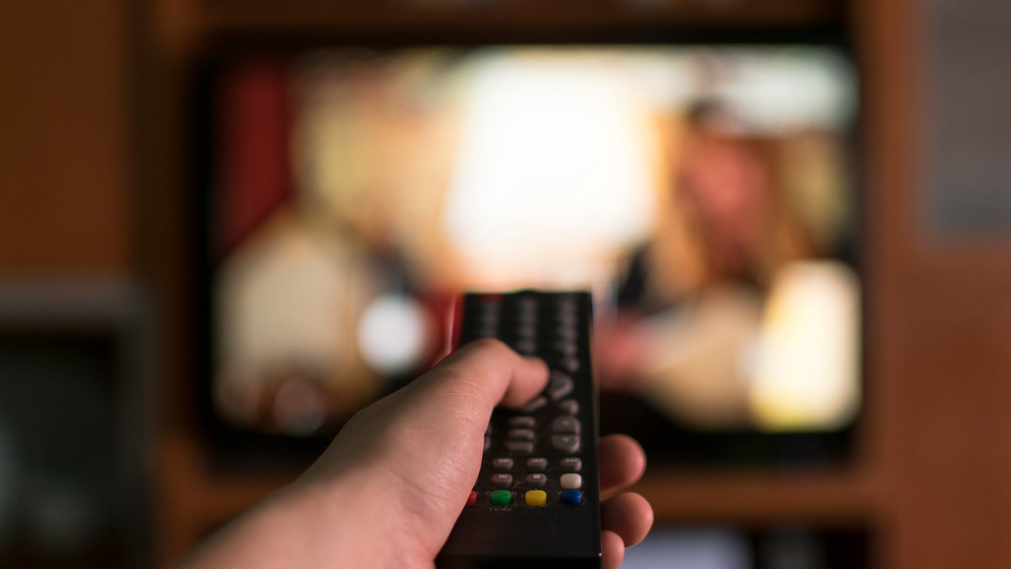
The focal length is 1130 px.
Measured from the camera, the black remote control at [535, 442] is 370 mm away.
